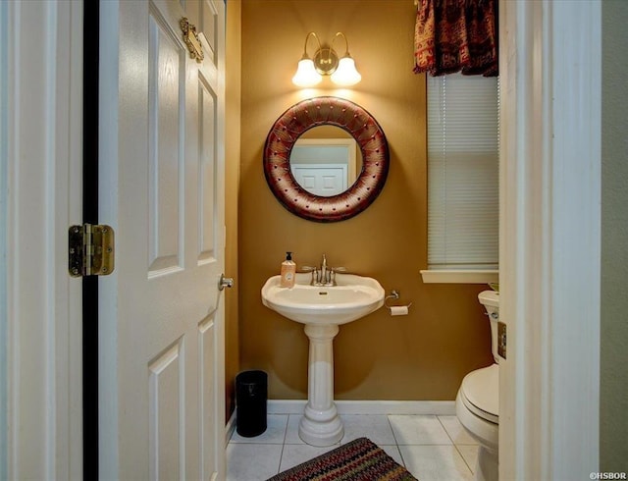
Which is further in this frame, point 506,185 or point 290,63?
point 290,63

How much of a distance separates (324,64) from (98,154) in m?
1.62

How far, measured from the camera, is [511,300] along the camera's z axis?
1.69 ft

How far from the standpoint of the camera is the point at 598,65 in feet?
1.45

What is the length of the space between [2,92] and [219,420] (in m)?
1.16

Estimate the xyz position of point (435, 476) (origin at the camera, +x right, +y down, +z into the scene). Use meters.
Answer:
(0.54, 1.06, 1.42)

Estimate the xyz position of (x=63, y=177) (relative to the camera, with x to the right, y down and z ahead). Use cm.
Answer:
(-39, -10, 49)

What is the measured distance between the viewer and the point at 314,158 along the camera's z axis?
1.90 m

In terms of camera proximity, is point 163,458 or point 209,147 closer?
point 163,458

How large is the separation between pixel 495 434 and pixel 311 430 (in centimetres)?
89

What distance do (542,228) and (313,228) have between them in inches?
58.7

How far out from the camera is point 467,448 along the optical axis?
5.24 ft

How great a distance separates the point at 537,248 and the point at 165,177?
0.78 meters

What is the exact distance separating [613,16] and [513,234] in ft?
1.08

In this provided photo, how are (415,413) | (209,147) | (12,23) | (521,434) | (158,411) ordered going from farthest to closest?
(415,413), (209,147), (158,411), (521,434), (12,23)

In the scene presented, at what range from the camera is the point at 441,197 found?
1.91 metres

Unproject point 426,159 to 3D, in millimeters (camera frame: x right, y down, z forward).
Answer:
(676, -487, 1903)

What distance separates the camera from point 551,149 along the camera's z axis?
44 cm

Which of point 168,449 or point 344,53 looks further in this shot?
point 344,53

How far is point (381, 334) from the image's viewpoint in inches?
75.5

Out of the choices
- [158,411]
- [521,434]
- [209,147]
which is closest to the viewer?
[521,434]

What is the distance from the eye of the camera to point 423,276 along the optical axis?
1891mm

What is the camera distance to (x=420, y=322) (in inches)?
75.4
